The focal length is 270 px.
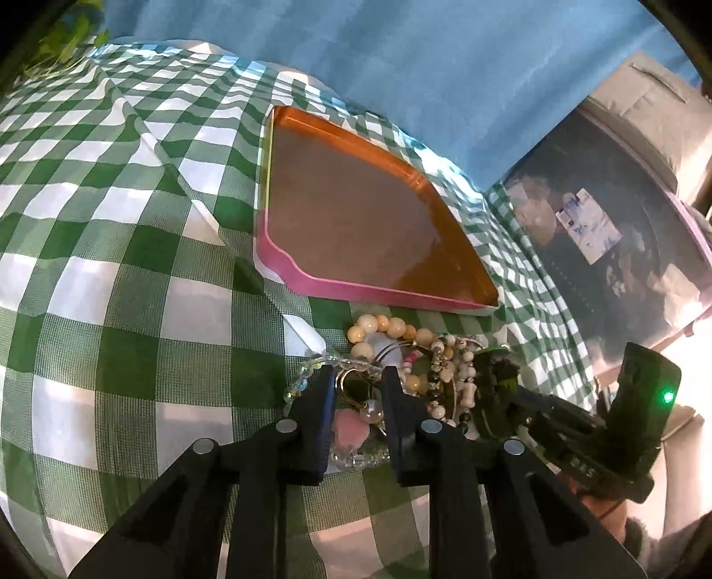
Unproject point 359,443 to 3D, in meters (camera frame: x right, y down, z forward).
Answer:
(0.001, 0.067, 0.116)

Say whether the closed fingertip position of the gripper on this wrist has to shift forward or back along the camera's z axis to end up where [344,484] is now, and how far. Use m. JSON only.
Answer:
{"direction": "back", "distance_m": 0.026}

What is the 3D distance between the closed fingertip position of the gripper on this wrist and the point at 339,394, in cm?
1.4

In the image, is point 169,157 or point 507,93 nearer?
point 169,157

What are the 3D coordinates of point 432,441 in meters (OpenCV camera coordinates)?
(0.023, 0.042, 0.072)

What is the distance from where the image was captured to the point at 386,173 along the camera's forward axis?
1.117ft

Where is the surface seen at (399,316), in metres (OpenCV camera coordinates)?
(0.029, 0.010, 0.187)

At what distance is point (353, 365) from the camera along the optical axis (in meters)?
0.132

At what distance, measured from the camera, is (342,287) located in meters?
0.152

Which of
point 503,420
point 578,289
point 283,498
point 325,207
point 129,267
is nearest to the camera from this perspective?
point 283,498

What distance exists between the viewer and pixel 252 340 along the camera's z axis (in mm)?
118

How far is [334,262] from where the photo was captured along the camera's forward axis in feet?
0.597

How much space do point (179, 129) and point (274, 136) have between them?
0.105m

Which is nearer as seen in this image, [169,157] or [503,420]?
[169,157]

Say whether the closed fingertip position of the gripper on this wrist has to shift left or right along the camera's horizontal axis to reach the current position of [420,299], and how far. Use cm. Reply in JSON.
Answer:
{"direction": "right", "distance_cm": 4.5}

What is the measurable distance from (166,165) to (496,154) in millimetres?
649

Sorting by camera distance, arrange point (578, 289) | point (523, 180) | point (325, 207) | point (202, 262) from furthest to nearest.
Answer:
point (523, 180) > point (578, 289) > point (325, 207) > point (202, 262)

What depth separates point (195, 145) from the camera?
0.499 ft

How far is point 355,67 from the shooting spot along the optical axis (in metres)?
0.347

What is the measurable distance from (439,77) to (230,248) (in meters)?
0.498

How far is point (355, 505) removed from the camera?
0.100 meters

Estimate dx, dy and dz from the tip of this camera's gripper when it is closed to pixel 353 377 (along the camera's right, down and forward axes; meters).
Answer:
(-0.002, 0.003, 0.003)

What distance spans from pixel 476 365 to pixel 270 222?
171mm

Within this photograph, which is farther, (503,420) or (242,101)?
(242,101)

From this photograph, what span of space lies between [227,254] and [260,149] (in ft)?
0.421

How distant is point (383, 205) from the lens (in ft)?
0.906

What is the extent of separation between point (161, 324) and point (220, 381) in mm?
35
